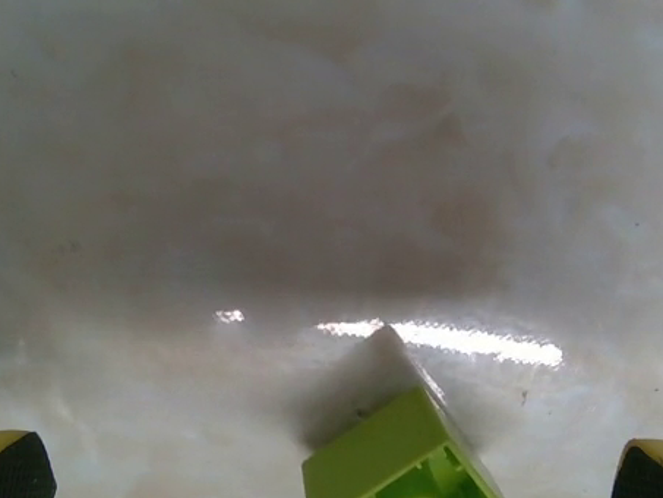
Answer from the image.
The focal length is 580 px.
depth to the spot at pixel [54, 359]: 112 mm
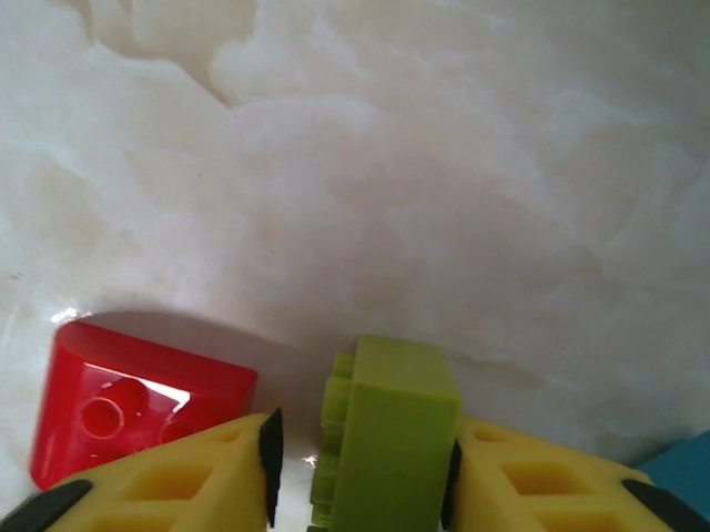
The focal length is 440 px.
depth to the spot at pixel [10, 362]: 107 mm
